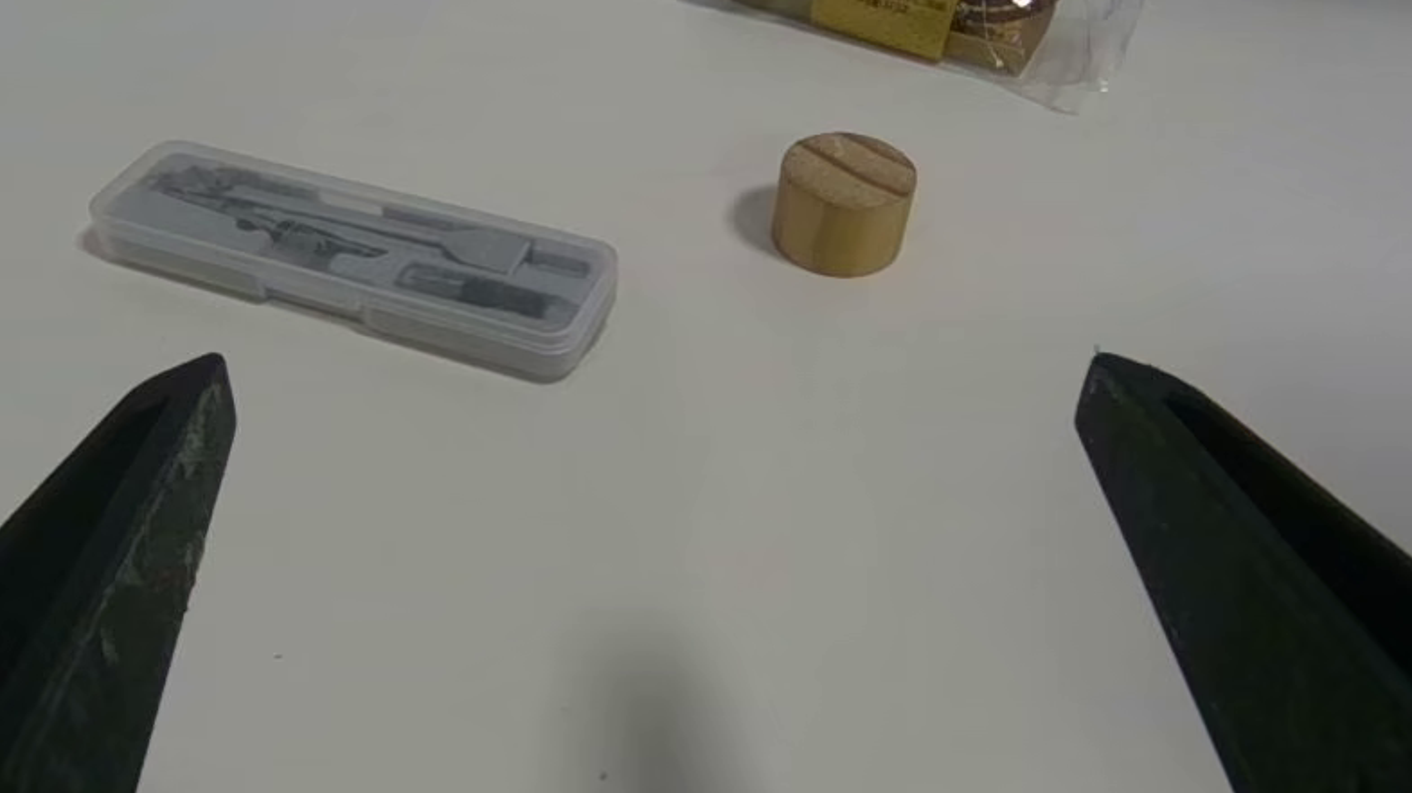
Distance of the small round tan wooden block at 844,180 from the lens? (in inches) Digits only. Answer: 10.7
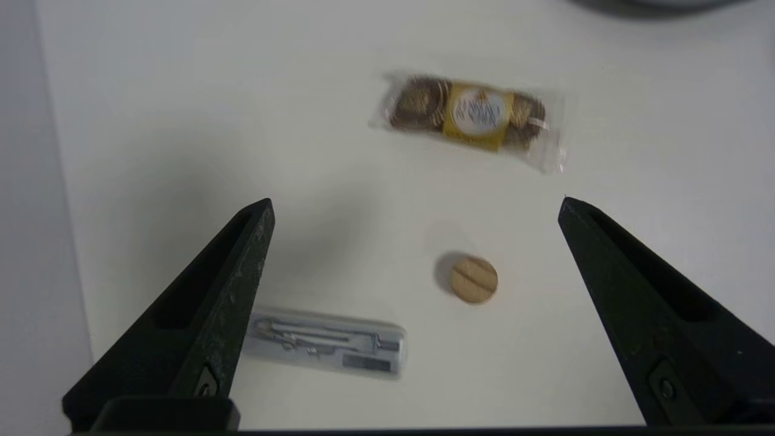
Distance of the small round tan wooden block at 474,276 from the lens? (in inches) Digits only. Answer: 10.4
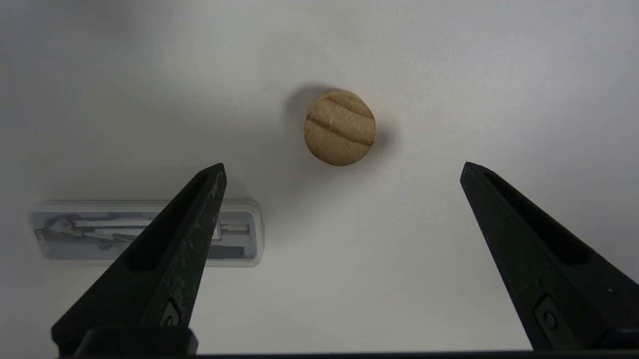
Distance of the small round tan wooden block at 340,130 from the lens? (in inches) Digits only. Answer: 5.6
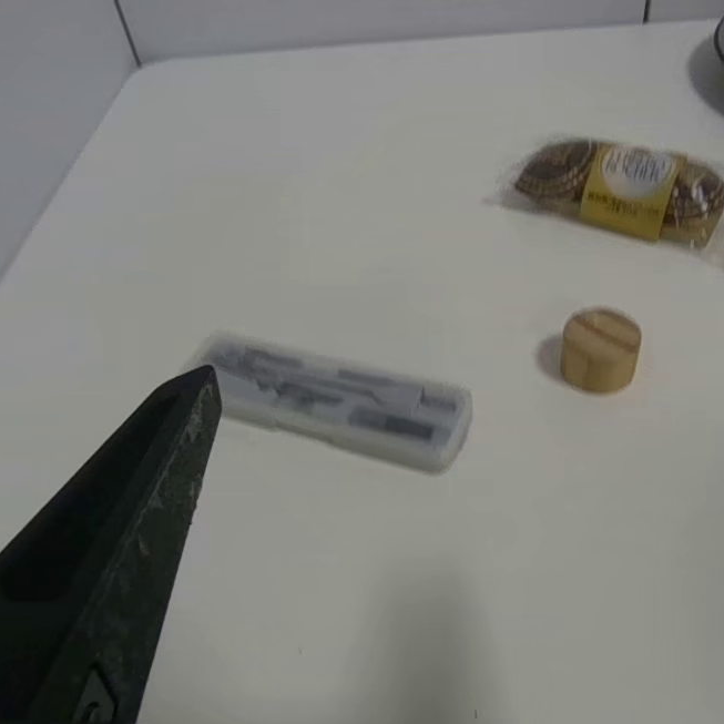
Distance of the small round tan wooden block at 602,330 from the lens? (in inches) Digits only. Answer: 11.7
